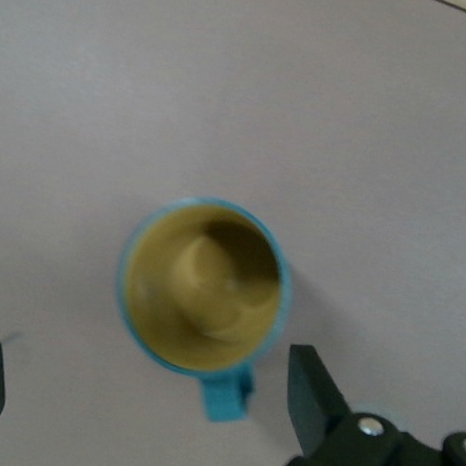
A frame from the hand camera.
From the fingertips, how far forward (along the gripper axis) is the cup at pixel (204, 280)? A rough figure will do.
15 cm
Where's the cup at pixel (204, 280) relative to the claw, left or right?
right
